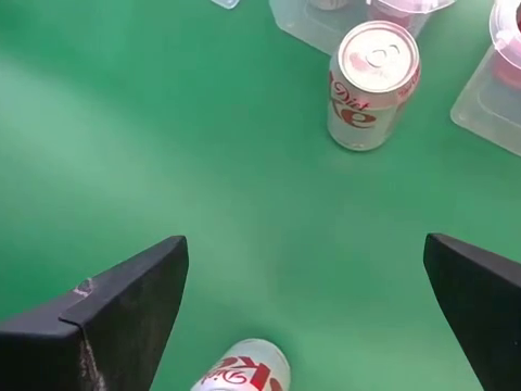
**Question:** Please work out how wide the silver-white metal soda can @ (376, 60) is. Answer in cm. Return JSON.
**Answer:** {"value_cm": 5.8}

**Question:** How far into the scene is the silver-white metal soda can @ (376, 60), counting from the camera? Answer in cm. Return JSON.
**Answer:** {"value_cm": 24.0}

